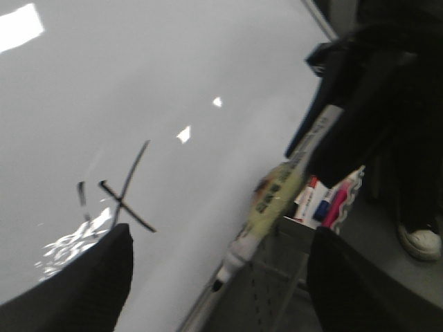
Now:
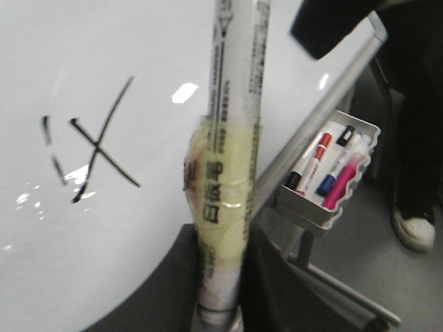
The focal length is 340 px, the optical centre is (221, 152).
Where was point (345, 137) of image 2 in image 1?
hidden
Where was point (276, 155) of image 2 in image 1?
hidden
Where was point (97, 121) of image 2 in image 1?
[120, 180]
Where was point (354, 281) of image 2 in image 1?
hidden
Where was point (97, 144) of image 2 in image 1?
[120, 199]
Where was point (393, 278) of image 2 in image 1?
hidden
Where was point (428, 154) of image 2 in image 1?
[421, 169]
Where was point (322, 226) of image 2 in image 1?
hidden
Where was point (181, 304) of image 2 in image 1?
on the gripper
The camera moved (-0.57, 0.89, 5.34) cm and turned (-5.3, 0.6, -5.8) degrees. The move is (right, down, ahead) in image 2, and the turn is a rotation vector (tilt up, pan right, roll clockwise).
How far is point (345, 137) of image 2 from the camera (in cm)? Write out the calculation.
In image 1: hidden, so can't triangulate
Estimated depth ≈ 53.9 cm
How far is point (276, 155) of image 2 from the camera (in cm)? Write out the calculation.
In image 1: hidden, so can't triangulate
Estimated depth ≈ 30.4 cm
